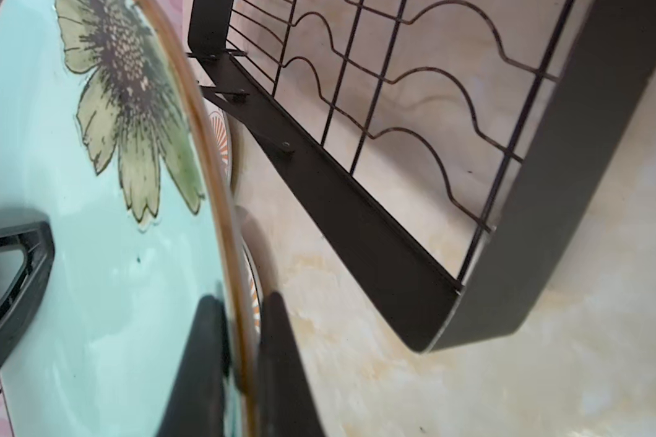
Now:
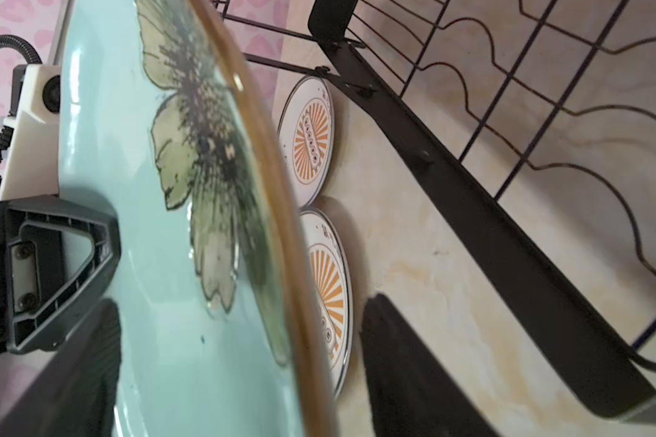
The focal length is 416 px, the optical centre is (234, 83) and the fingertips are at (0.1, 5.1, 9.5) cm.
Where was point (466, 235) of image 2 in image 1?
[317, 211]
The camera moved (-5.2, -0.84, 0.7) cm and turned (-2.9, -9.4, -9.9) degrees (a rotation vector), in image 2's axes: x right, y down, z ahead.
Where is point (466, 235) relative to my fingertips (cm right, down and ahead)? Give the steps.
Same point in image 1: (317, 211)
Lens distortion: small
Corrected for the turn = (317, 211) rotated by (2.9, 9.4, 9.9) degrees = (366, 212)
Shift in x = 366 - 466 = -100 px
Pixels from centre = 366 - 234 = 132 px
Depth = (focal length * move right - pixels from centre * move ahead) / shift = (416 * (-5.2) - 132 * 0.7) / (-100) = (-2163.2 - 92.4) / (-100) = -2255.6 / (-100) = 22.6 cm
Right of the camera: about 12.6 cm
Down from the camera: about 7.7 cm
From the fingertips = (right, down, depth) - fingertips = (12.6, 7.7, 22.6) - (0.1, 5.1, 9.5) = (12.5, 2.6, 13.1) cm
Would closing now pinch that exact spot? no
